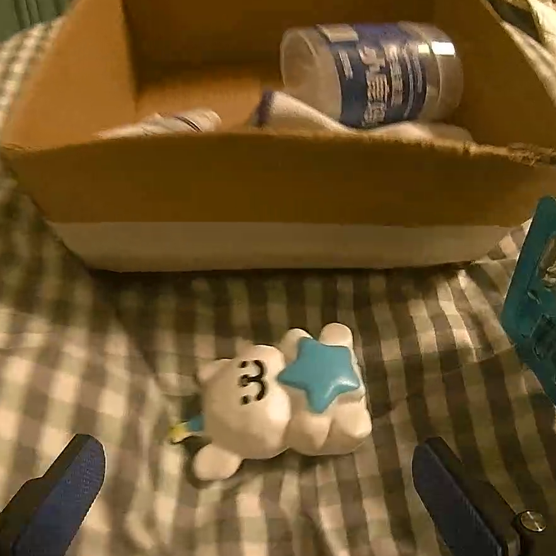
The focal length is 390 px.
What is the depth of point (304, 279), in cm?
19.1
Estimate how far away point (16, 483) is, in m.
0.101
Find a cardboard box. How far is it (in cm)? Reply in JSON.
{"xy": [172, 28], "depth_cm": 20.3}
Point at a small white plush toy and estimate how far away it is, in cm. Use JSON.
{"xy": [298, 395], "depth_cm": 13.5}
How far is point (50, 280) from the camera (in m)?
0.160
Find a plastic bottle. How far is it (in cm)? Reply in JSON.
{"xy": [368, 77], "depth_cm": 15.0}
